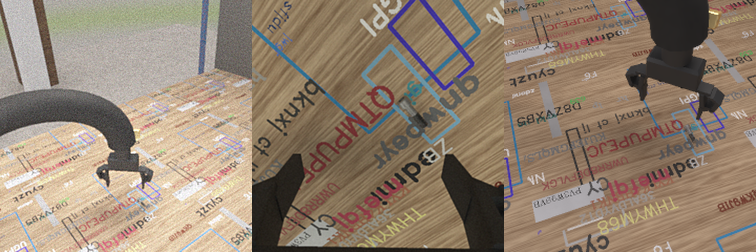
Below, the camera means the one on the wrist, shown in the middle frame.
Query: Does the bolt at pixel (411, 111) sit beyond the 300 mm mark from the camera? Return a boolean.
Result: False
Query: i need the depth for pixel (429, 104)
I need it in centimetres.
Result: 19.6 cm.
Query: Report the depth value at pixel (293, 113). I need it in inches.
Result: 7.7 in.
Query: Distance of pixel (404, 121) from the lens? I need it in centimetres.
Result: 20.3 cm.
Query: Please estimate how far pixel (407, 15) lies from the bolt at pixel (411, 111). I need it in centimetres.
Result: 8.2 cm.
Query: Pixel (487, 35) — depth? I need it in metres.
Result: 0.173 m.
